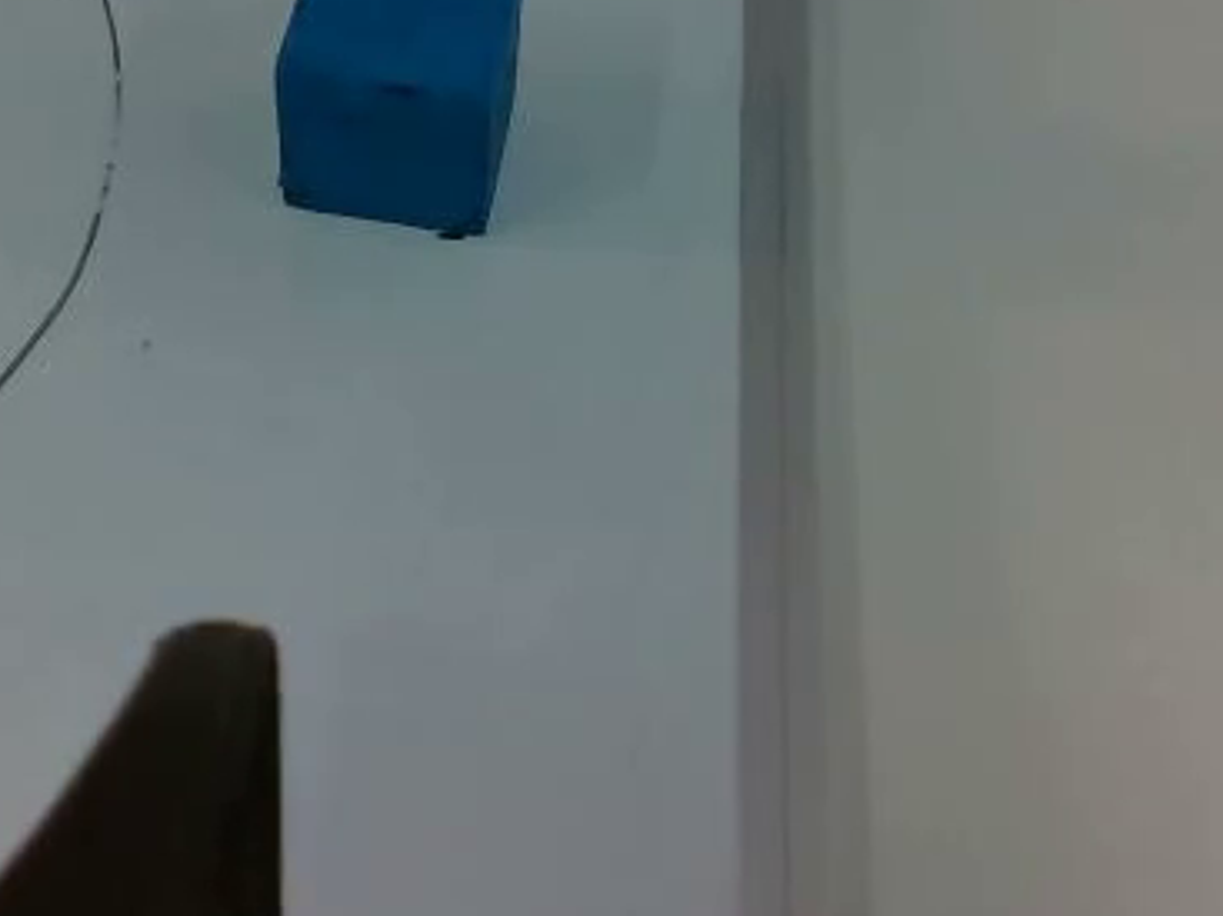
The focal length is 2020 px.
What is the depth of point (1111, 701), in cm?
40.1
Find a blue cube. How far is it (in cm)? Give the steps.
Location: (401, 74)
Edge pixels: (279, 64), (513, 98)
Size in pixels = √((513 − 279)² + (98 − 64)²) = 236 px
True size ≈ 5.4 cm
Depth = focal length × true size ÷ size in pixels = 2020 × 5.4 ÷ 236 = 46.2 cm
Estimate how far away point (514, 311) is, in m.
0.47
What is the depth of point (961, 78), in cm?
51.7
